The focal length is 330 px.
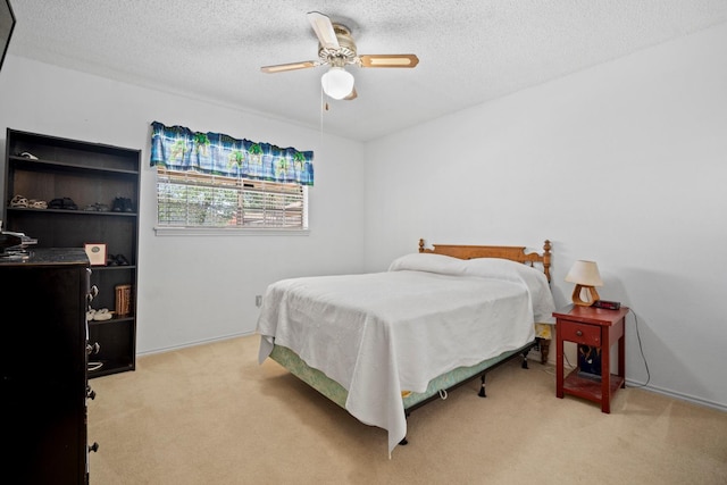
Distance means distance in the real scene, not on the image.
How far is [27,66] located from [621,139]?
4770 millimetres

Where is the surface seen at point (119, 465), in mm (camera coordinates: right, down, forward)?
(-1207, 1103, 1625)

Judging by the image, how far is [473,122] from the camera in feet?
11.8

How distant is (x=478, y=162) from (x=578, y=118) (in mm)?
965

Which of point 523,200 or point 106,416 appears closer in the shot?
point 106,416

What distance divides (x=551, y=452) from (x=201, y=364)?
8.88 ft

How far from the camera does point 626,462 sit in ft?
5.39

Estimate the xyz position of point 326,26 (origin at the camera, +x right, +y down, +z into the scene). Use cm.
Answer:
(-21, -122, 185)

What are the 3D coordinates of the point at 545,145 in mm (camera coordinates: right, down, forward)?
(1683, -891, 3027)

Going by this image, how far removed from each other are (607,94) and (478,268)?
1743 mm

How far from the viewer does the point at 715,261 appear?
2.20 meters

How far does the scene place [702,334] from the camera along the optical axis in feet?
7.36

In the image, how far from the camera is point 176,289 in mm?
3281

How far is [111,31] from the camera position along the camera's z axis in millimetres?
2301

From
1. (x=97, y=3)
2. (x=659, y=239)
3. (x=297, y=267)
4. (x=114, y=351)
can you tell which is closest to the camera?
(x=97, y=3)

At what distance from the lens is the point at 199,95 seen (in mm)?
3348

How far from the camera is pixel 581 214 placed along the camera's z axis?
2.80 metres

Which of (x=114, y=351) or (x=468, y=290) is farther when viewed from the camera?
(x=114, y=351)

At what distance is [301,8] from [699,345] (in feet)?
11.4

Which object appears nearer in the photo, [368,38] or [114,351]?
[368,38]

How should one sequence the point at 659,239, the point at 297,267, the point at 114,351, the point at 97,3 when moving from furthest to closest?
1. the point at 297,267
2. the point at 114,351
3. the point at 659,239
4. the point at 97,3

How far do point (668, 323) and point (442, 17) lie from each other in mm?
2667

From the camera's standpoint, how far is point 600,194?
2.69 m
